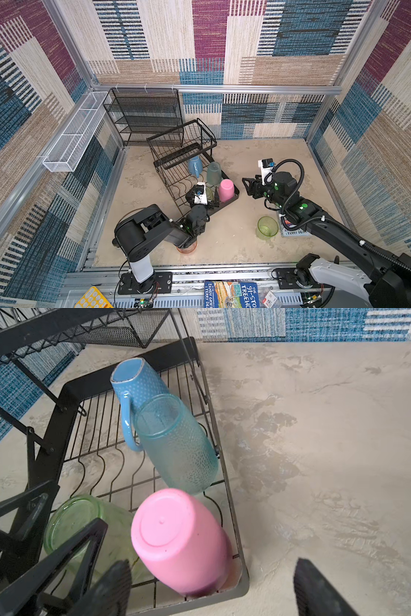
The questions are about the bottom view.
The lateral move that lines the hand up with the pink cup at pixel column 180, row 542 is 0.026 meters to the left.
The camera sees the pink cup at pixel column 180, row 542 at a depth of 0.201 meters.
